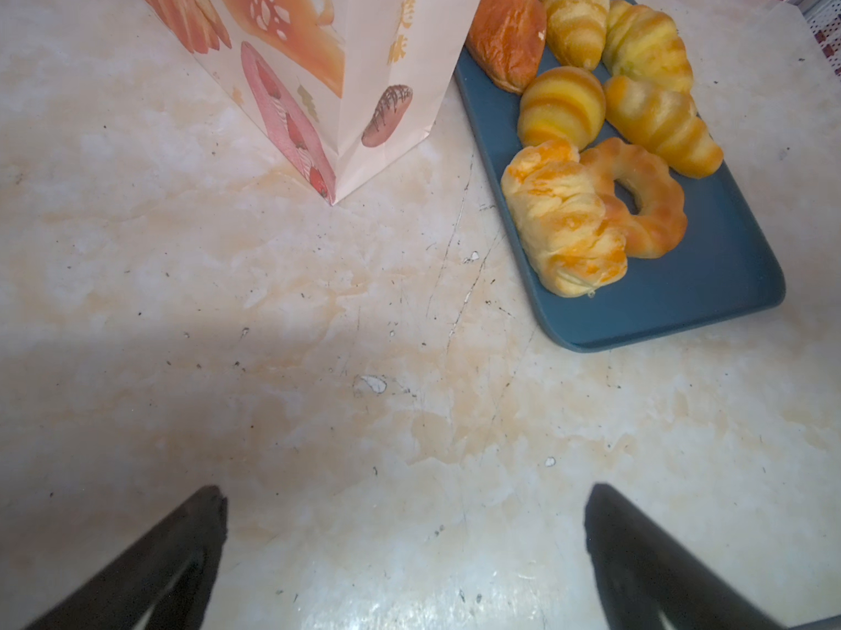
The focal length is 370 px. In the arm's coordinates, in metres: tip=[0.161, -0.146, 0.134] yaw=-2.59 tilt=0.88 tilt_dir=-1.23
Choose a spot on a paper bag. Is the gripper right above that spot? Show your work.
Paper bag: at (328, 49)
Going straight down, the gripper lands at: (344, 482)
Error right in the picture: about -0.029 m
Error up in the picture: about 0.173 m
Picture right, in the arm's axes = (cos(yaw), sin(yaw)) = (cos(-2.59), sin(-2.59)) = (-0.852, -0.524)
Picture up, in the arm's axes = (-sin(yaw), cos(yaw)) = (0.524, -0.852)
Move = error right * picture right + error up * picture up = -0.029 * (-0.852, -0.524) + 0.173 * (0.524, -0.852) = (0.115, -0.132) m
New position = tip + move = (0.161, -0.146) + (0.115, -0.132) = (0.276, -0.278) m
Length of the move = sqrt(0.115^2 + (-0.132)^2) = 0.175 m
Lined up (within 0.02 m)? 0.175 >= 0.02, so no
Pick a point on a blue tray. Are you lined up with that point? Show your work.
Blue tray: at (717, 278)
Going straight down, the gripper lands at: (344, 482)
Error right in the picture: about 0.323 m
Error up in the picture: about 0.150 m
Picture right, in the arm's axes = (cos(yaw), sin(yaw)) = (cos(-2.59), sin(-2.59)) = (-0.852, -0.524)
Picture up, in the arm's axes = (-sin(yaw), cos(yaw)) = (0.524, -0.852)
Move = error right * picture right + error up * picture up = 0.323 * (-0.852, -0.524) + 0.150 * (0.524, -0.852) = (-0.197, -0.297) m
New position = tip + move = (0.161, -0.146) + (-0.197, -0.297) = (-0.036, -0.443) m
Length of the move = sqrt((-0.197)^2 + (-0.297)^2) = 0.356 m
Lined up (within 0.02 m)? 0.356 >= 0.02, so no
